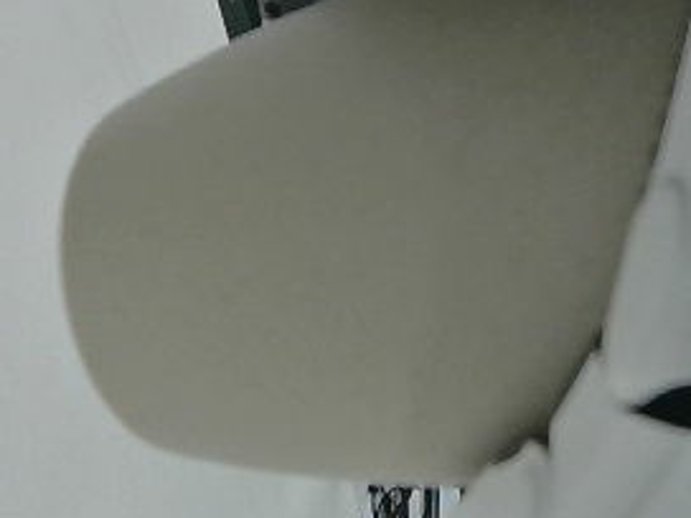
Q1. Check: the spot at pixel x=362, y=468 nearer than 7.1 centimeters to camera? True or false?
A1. False.

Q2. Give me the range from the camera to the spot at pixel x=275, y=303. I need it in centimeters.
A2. Roughly 12.2 centimeters from the viewpoint.

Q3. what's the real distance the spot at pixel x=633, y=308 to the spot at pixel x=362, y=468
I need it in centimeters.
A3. 4.8 centimeters or so.

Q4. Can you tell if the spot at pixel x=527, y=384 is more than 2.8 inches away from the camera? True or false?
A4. True.

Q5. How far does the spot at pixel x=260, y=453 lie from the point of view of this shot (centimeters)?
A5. 13.5 centimeters.

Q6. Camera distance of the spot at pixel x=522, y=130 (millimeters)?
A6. That's 107 millimeters.

